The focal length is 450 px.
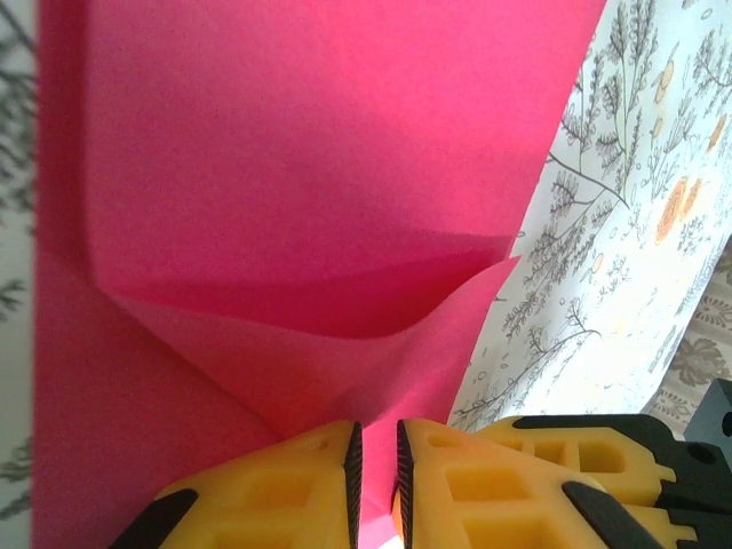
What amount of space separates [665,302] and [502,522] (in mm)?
352

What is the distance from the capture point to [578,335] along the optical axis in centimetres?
19.5

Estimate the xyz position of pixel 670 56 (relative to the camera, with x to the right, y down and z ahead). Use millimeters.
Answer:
(102, -74, 149)

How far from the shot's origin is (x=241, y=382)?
6.7 centimetres

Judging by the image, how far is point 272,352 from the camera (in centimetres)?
6.8

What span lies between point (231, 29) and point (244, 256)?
1.07 inches

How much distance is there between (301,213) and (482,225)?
5.1 centimetres

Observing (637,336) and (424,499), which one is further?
(637,336)

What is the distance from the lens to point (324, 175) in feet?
0.211

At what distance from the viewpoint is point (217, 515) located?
0.057 metres

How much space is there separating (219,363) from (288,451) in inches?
0.86

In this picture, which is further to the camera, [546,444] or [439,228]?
[546,444]

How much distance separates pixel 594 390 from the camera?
27.0cm

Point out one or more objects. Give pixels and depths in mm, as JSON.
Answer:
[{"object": "sheet", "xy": [321, 172], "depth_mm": 64}]

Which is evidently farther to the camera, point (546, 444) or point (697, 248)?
point (697, 248)

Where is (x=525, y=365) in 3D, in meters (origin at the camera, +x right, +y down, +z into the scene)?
(0.056, 0.033, 0.160)

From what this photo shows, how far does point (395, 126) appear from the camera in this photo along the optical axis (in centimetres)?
7.1

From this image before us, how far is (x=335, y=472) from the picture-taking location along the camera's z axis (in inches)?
2.63
